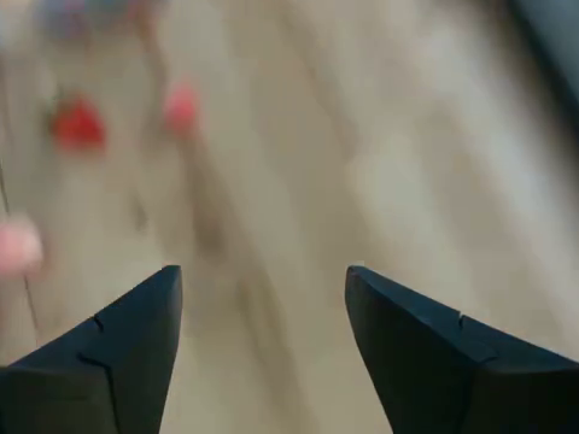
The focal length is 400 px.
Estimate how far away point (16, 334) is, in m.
0.246
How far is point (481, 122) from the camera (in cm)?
26.5
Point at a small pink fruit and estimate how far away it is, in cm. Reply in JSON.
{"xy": [15, 245], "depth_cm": 25.7}
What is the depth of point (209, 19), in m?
0.287
